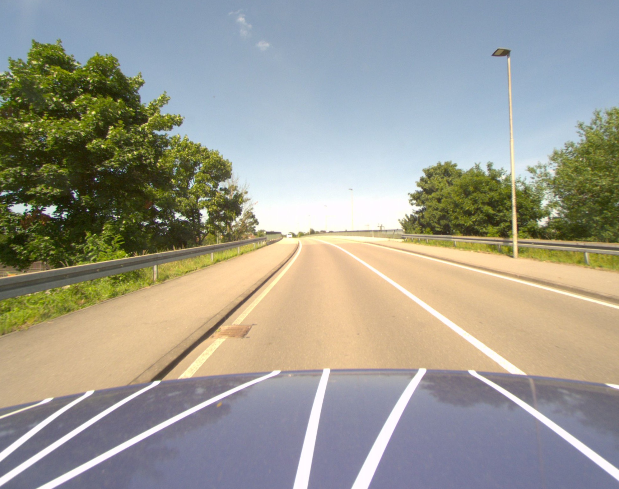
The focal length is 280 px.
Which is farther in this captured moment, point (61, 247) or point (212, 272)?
point (61, 247)

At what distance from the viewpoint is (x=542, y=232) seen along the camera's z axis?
16478 millimetres

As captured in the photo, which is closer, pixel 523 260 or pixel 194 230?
pixel 523 260

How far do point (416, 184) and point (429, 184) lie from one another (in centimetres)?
141

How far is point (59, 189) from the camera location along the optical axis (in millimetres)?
11532

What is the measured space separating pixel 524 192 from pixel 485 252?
7.13 metres

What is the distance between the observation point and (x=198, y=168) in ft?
78.3

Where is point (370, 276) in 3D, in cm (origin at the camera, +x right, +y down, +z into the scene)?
(203, 103, 917)

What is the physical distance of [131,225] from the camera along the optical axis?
11.6m

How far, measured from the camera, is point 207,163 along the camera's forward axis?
1971 cm

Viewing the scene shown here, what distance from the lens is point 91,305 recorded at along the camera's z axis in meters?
6.25

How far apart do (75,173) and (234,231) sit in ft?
58.5

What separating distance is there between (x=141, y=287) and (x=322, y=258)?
8.90 metres

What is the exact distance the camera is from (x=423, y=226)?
26.7 m

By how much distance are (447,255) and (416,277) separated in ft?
18.8

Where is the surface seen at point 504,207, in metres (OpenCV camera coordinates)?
(12.16, -2.29, 16.67)

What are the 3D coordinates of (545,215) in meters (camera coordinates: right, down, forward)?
(15.55, -1.90, 17.51)

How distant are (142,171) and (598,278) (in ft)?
51.0

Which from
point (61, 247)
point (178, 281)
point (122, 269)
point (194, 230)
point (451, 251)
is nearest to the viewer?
point (122, 269)

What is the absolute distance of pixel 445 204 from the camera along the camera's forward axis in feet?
65.4

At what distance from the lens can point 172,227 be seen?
19.3 metres

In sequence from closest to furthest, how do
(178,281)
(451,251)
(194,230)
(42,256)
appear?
(178,281), (42,256), (451,251), (194,230)

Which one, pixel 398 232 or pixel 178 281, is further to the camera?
pixel 398 232
